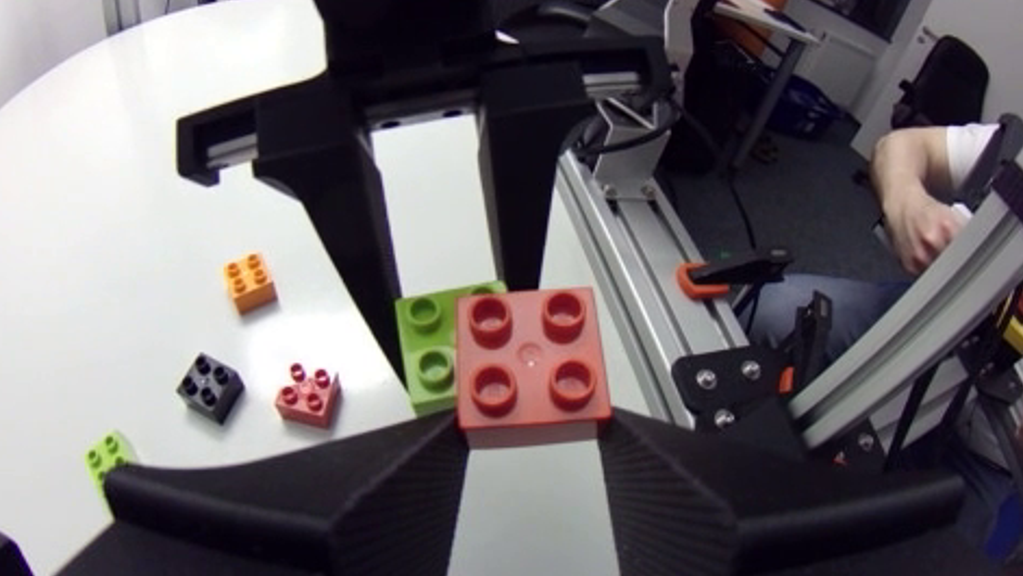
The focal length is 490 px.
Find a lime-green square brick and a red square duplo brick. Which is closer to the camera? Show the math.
Lime-green square brick: at (426, 311), depth ≈ 13.5 cm
Red square duplo brick: at (533, 374), depth ≈ 10.8 cm
Compare the depths: 10.8 < 13.5
Closer to the camera: red square duplo brick
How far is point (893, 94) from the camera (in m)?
2.36
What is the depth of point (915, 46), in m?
2.04
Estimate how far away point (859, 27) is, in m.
2.40
